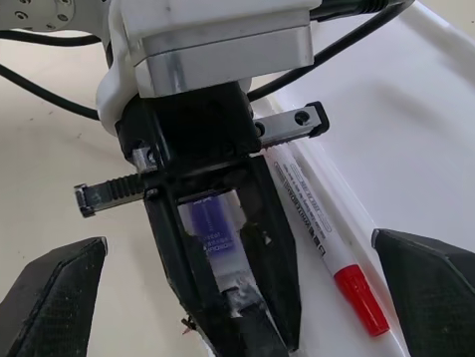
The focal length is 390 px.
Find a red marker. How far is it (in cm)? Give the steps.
Location: (338, 255)
Edges: (317, 246), (338, 234)
Size in the image = sqrt((338 - 317)^2 + (246 - 234)^2) = 24 px
Physical size ≈ 1.2 cm
Depth = focal length * physical size / size in the image = 390 * 1.2 / 24 = 19.5 cm
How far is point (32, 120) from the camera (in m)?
0.269
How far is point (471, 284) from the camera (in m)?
0.068
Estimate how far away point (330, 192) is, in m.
0.204
